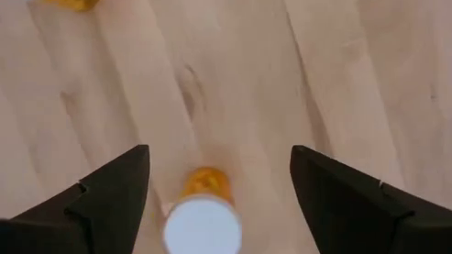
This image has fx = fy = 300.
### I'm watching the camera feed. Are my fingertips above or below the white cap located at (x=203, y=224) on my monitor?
above

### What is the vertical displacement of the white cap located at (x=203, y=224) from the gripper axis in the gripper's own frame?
52 millimetres down

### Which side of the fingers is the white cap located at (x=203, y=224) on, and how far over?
7 millimetres to the left

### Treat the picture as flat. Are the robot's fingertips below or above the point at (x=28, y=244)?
above

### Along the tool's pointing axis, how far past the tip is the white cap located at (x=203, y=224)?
about 21 millimetres

